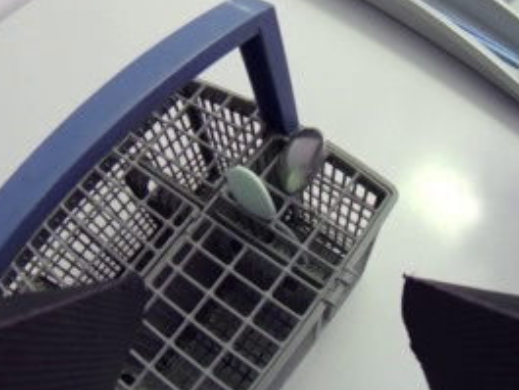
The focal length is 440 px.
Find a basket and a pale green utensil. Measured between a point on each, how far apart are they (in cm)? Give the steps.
Basket: pixel (232, 314), depth ~ 19.0 cm
Pale green utensil: pixel (249, 191), depth ~ 19.4 cm
Gap in the image plane ~ 5.6 cm
Depth gap = 19.4 - 19.0 = 0.4 cm
Distance = sqrt(gap in the image plane**2 + depth gap**2) = sqrt(5.6**2 + 0.4**2) = 5.6 cm
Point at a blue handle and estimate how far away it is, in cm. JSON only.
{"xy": [118, 128], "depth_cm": 12.4}
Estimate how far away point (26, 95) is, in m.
0.44
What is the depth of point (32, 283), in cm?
20.2
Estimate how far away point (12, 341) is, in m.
0.05
